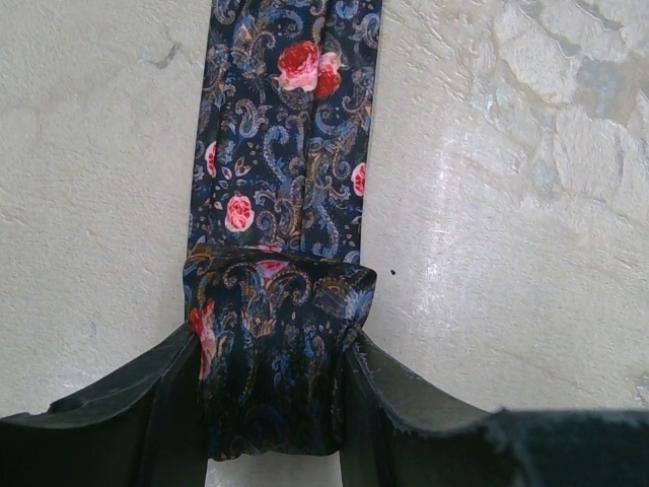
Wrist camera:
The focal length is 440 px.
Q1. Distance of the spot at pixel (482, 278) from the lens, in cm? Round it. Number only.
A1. 17

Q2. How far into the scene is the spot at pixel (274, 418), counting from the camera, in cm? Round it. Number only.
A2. 11

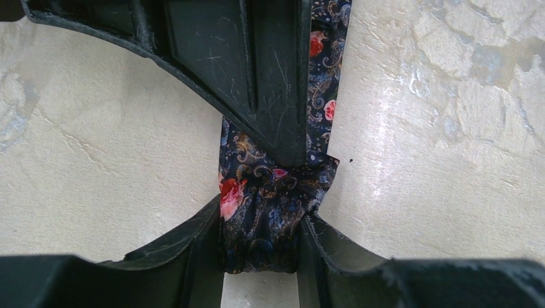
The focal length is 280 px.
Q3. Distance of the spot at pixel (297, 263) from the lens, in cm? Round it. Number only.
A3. 12

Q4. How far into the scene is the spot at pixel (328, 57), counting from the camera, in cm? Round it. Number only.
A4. 15

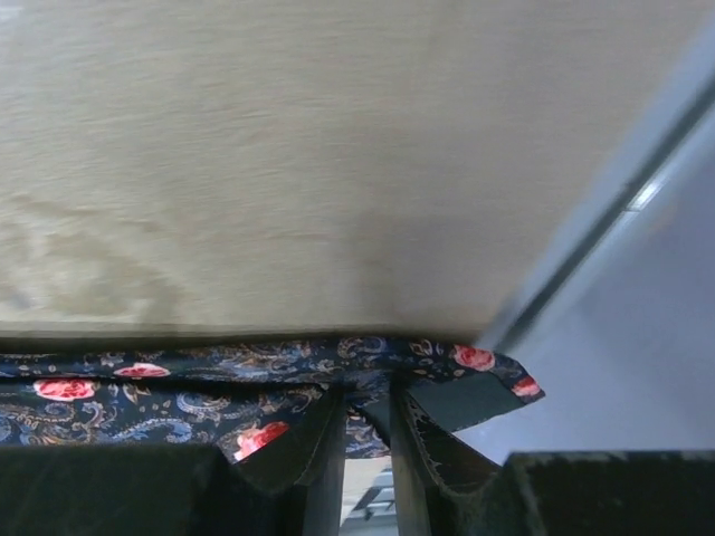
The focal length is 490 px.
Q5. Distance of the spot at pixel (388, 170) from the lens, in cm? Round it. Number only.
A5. 9

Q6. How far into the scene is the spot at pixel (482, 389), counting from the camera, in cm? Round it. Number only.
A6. 14

